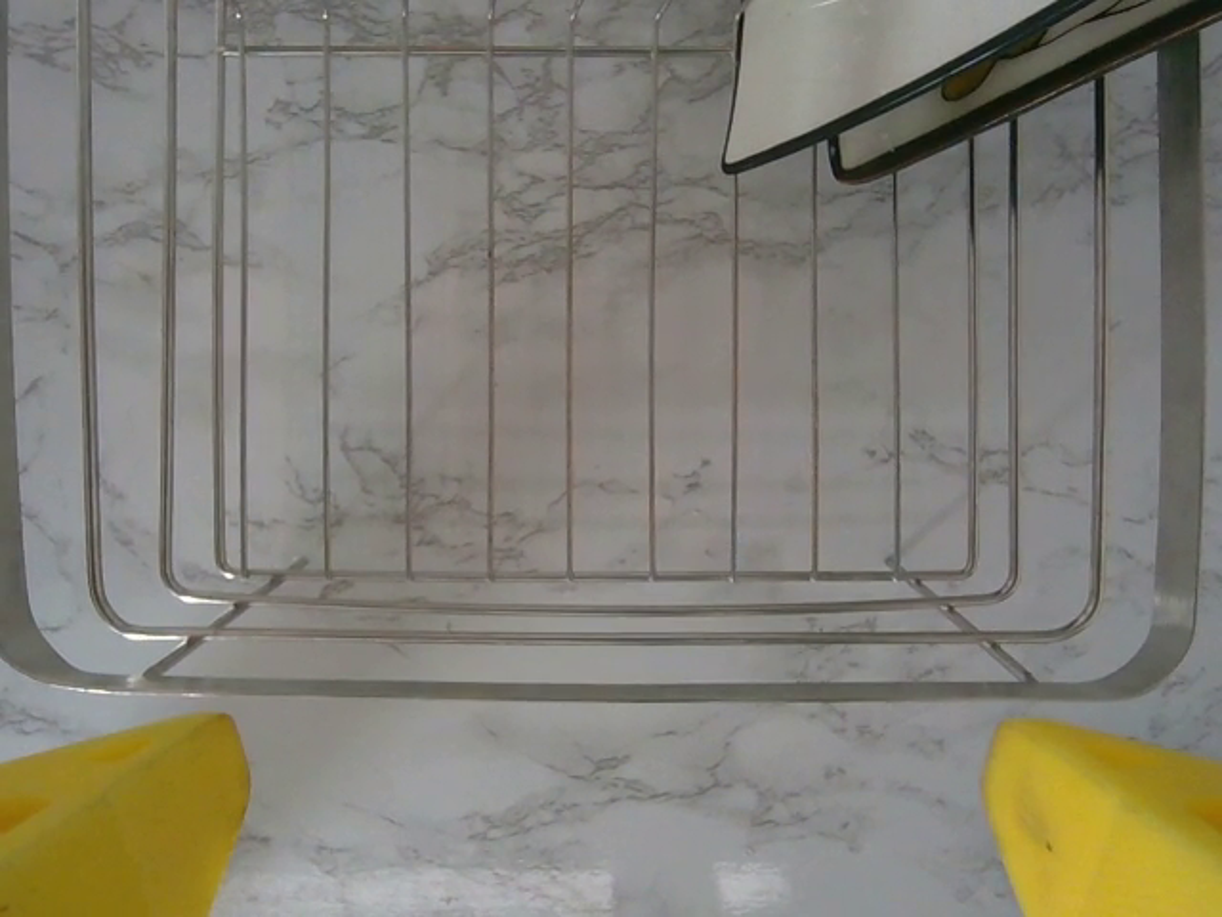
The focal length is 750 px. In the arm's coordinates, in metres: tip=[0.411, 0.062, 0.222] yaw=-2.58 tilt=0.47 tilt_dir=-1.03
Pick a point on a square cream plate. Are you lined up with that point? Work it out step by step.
Square cream plate: at (825, 65)
Going straight down, the gripper lands at: (614, 578)
Offset right in the picture ~ 0.065 m
Offset up in the picture ~ 0.165 m
Picture right, in the arm's axes = (cos(yaw), sin(yaw)) = (cos(-2.58), sin(-2.58)) = (-0.846, -0.533)
Picture up, in the arm's axes = (-sin(yaw), cos(yaw)) = (0.533, -0.846)
Move = offset right * picture right + offset up * picture up = 0.065 * (-0.846, -0.533) + 0.165 * (0.533, -0.846) = (0.033, -0.174) m
Goal = tip + move = (0.411, 0.062) + (0.033, -0.174) = (0.444, -0.112) m
Distance to move = sqrt(0.033**2 + (-0.174)**2) = 0.177 m
Lined up (within 0.02 m)? 0.177 >= 0.02, so no
